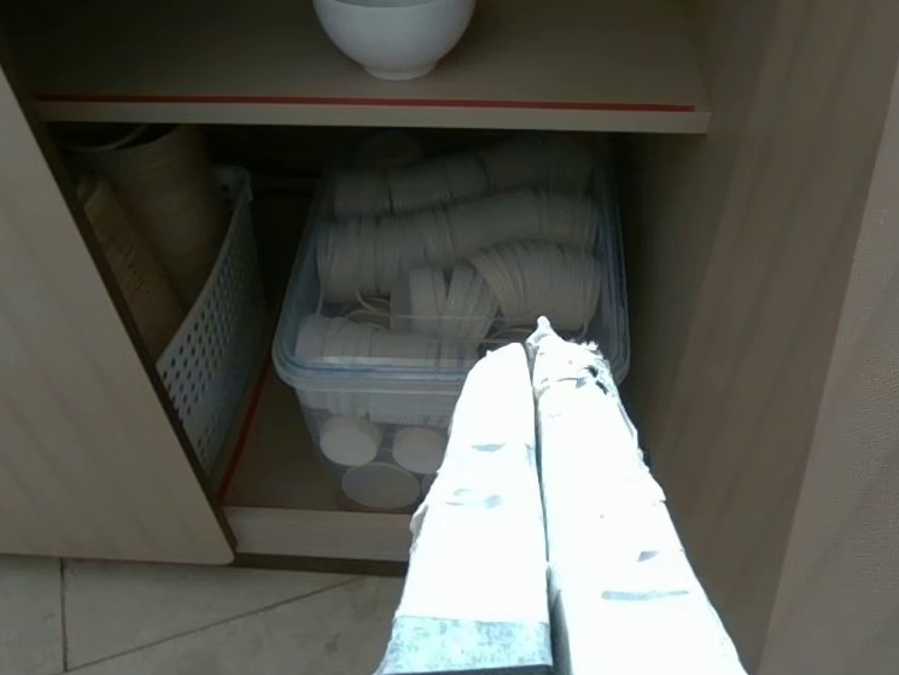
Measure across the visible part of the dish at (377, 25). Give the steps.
Real span ≈ 10.3 cm
Edge pixels: (320, 25), (470, 25)
Span in pixels = 470 - 320 = 150 px
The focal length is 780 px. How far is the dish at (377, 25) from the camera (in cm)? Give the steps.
Depth = focal length * real span / span in pixels = 780 * 10.3 / 150 = 53.6 cm
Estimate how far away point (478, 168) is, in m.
0.860
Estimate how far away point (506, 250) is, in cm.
76.6
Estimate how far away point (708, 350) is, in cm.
51.3
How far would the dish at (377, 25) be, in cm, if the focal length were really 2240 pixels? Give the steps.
Depth = focal length * real span / span in pixels = 2240 * 10.3 / 150 = 153.8 cm
